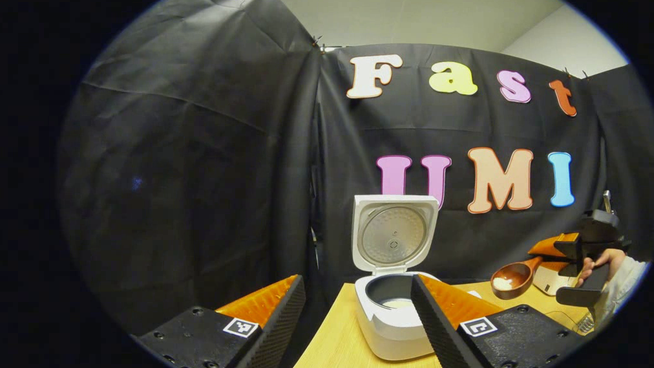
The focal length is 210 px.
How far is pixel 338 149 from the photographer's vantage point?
909mm

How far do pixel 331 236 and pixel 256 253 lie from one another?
411 millimetres

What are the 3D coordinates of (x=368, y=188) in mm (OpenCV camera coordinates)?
(185, 23, 908)

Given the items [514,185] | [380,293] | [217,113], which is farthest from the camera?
[514,185]

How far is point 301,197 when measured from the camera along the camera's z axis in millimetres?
814

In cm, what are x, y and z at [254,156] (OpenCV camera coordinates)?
(-20.9, -8.7, 56.0)

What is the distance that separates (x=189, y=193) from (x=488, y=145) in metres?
1.041

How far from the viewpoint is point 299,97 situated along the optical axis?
825 millimetres

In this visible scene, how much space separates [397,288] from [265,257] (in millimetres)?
414

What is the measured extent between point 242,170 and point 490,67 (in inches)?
48.96

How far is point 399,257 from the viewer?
521mm

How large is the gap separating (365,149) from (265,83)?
54.7 centimetres

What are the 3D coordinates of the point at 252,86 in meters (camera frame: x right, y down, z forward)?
(-0.220, -0.305, 0.498)

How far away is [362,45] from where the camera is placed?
0.936 meters

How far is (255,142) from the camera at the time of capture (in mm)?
561

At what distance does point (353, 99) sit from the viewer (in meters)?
0.930

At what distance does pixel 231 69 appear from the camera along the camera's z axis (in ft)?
1.291

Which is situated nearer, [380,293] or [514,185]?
[380,293]

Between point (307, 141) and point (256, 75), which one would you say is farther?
point (307, 141)

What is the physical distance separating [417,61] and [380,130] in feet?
1.614

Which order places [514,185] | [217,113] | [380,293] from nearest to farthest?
[217,113] → [380,293] → [514,185]

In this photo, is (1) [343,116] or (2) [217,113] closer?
(2) [217,113]

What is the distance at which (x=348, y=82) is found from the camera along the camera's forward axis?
93.9cm
